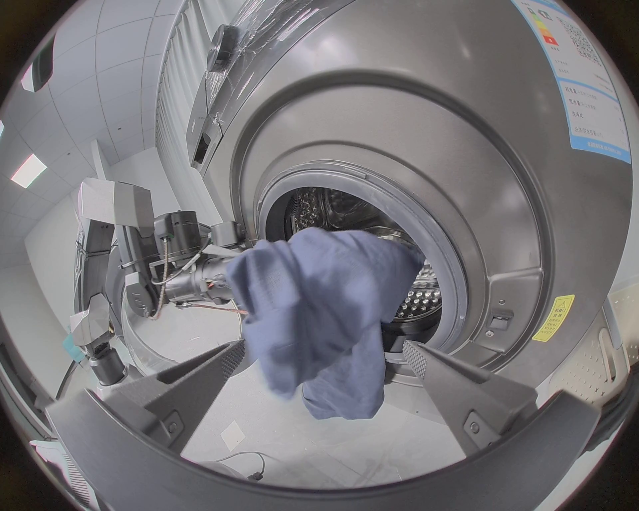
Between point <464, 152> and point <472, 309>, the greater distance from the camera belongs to point <472, 309>.
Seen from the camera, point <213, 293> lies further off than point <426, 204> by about 3.0 in.
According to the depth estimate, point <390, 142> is 3.8 in from the camera.
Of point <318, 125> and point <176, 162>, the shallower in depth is point <318, 125>.
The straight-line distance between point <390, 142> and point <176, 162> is 119.5 in.
